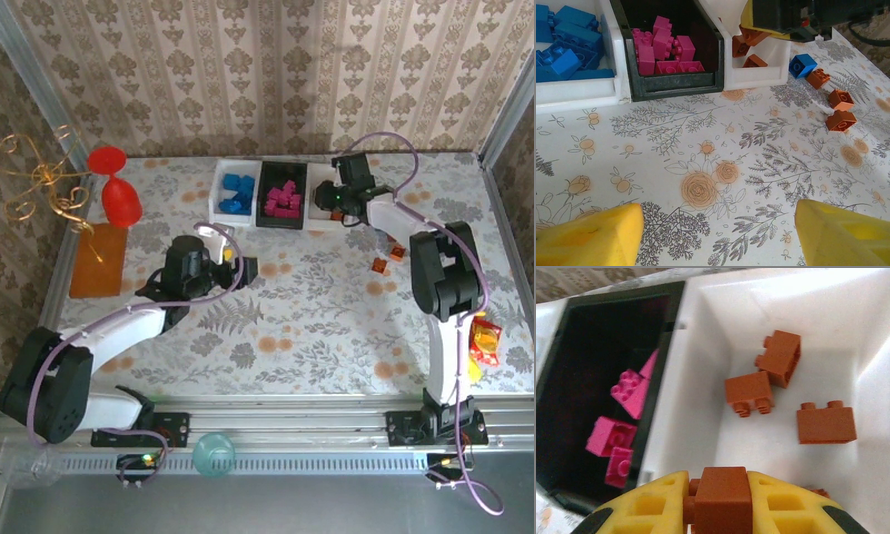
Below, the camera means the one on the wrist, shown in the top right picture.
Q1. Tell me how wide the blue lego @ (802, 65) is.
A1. 48 millimeters

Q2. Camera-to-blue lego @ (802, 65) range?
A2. 400 millimeters

